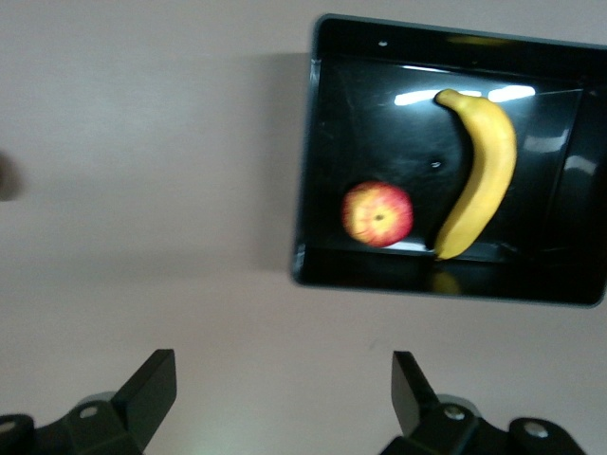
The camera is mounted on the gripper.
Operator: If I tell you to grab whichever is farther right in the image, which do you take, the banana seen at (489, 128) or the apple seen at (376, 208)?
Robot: the banana
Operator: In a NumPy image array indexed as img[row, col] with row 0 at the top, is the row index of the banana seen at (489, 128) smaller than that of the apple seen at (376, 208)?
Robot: yes
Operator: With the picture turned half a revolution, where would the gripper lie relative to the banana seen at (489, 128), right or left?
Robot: right
